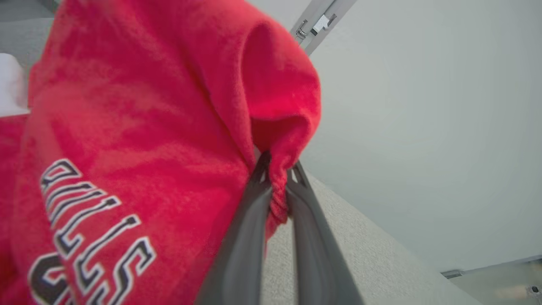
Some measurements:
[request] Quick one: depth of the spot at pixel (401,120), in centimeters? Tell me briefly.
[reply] Measured from the camera, the spot at pixel (401,120) is 45.2cm away.
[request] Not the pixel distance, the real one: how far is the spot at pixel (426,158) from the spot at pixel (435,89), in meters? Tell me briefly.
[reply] The estimated distance from the spot at pixel (435,89) to the spot at pixel (426,158) is 0.173m.
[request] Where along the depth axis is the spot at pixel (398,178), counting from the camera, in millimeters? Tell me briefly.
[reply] The spot at pixel (398,178) lies at roughly 541mm from the camera.
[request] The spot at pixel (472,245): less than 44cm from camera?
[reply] no
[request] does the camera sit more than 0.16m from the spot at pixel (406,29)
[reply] yes
